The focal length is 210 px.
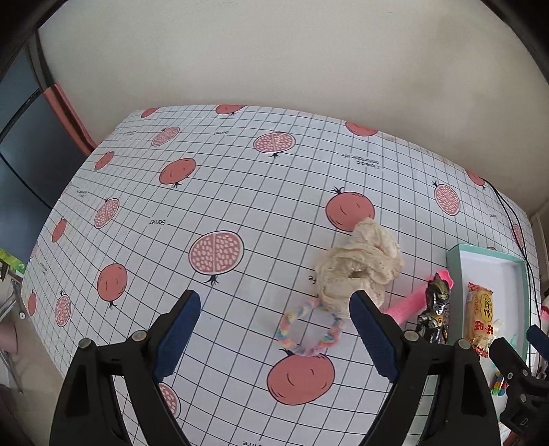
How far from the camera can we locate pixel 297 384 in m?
0.183

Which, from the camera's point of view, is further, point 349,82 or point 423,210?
point 349,82

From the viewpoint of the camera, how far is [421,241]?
0.804ft

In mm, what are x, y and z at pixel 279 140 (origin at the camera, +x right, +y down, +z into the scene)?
(10, -169, 347)

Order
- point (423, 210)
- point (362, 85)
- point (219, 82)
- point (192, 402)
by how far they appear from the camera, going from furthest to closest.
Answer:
point (219, 82), point (362, 85), point (423, 210), point (192, 402)

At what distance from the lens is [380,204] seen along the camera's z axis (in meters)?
0.275

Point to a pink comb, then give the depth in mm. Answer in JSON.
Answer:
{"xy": [408, 305], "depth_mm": 186}

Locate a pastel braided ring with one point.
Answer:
(311, 331)

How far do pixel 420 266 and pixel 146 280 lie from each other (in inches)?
14.54

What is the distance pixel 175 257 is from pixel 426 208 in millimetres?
380

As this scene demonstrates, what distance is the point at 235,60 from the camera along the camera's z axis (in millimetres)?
368

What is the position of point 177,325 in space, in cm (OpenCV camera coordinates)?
(-4.2, 3.9, 7.9)

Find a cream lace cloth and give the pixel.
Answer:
[360, 264]

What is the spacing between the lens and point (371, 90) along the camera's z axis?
0.330 metres

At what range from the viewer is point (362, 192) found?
28.7 cm

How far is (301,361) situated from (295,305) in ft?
0.209

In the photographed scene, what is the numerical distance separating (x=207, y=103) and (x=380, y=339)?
0.651 metres

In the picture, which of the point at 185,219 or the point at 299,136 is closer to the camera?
the point at 185,219

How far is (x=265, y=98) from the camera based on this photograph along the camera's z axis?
0.446 meters

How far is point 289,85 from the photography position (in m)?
0.395
